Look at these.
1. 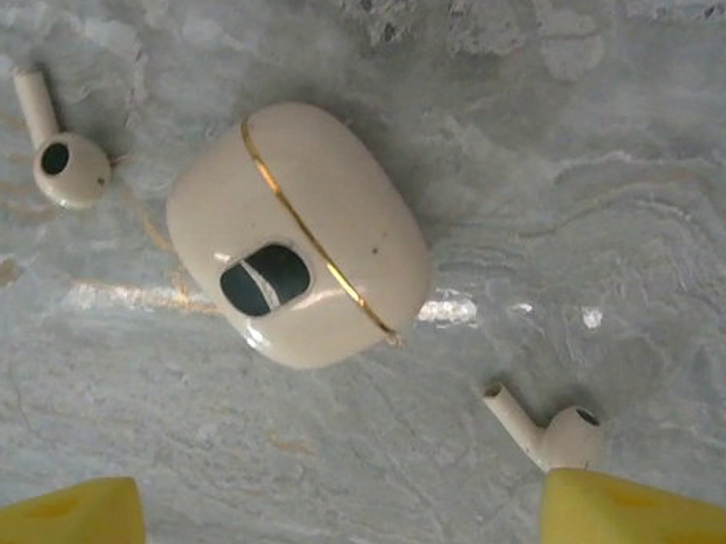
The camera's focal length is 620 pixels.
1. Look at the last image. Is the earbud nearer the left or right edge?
Right
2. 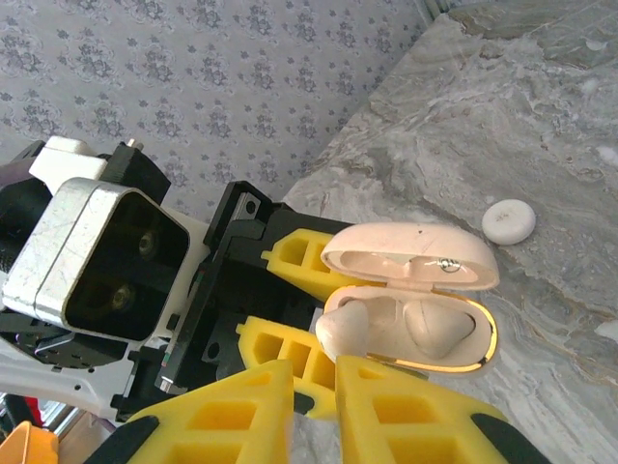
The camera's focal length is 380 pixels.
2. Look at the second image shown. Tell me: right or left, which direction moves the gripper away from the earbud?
Left
